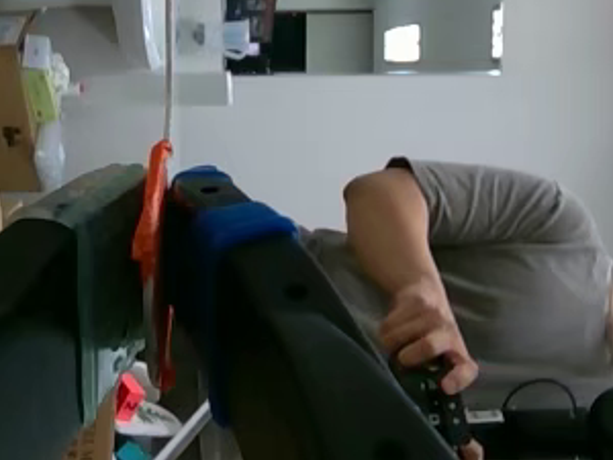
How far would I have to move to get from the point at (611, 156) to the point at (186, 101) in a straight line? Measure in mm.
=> Somewhere around 1356 mm.
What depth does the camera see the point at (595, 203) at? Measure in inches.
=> It's 103.4 in away.
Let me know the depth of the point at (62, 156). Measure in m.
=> Roughly 2.295 m.
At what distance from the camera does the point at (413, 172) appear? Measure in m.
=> That's 0.999 m.
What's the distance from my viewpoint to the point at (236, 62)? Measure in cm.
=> Roughly 257.4 cm.
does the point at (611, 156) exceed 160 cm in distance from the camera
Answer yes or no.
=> yes
